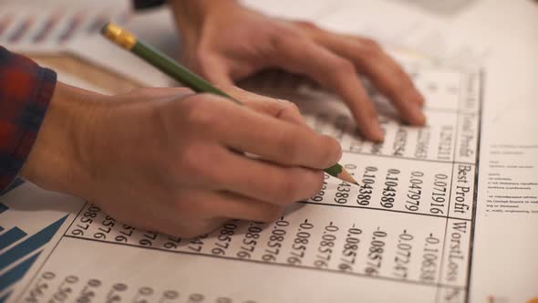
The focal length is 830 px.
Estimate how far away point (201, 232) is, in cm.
45.0
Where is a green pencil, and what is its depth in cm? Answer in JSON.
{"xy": [183, 75], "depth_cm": 44.7}
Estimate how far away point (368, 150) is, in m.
0.531
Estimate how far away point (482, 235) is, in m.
0.451
